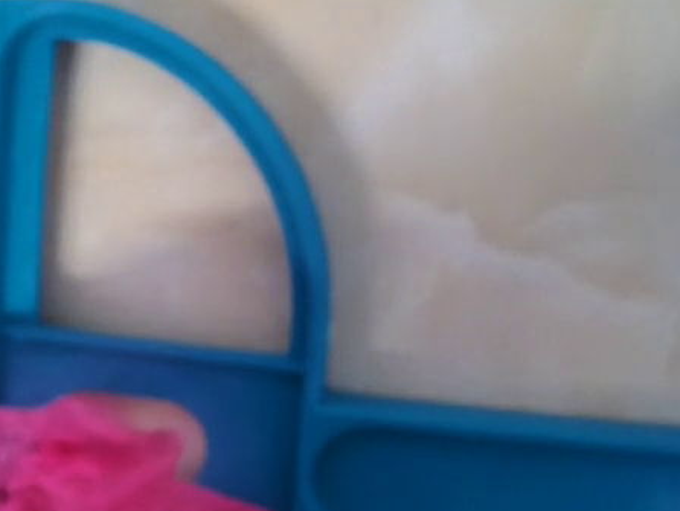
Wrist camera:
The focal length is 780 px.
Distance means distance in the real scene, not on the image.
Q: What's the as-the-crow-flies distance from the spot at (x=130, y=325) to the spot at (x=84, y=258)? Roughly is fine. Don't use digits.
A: one centimetre
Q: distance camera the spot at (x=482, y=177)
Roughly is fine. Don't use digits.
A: nine centimetres
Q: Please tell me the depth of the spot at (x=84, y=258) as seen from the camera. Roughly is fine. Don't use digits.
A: ten centimetres
